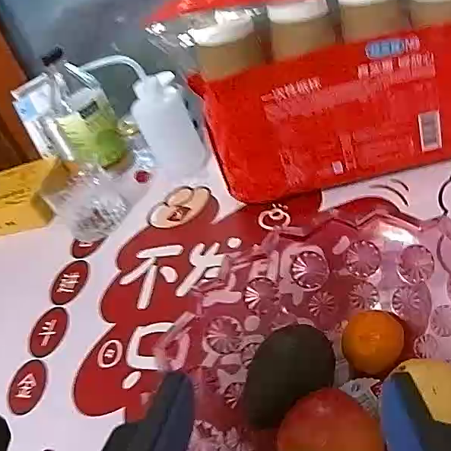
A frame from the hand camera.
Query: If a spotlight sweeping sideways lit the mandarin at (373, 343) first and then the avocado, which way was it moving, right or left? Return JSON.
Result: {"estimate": "left"}
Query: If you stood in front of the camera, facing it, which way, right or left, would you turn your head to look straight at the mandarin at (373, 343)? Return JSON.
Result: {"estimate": "left"}
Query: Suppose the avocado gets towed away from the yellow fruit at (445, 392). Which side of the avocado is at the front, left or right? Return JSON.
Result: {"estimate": "left"}
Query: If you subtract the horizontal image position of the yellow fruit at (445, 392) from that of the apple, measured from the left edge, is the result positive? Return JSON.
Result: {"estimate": "no"}
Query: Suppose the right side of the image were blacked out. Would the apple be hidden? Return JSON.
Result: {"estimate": "yes"}
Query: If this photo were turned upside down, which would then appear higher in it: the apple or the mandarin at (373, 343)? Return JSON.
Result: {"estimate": "the apple"}
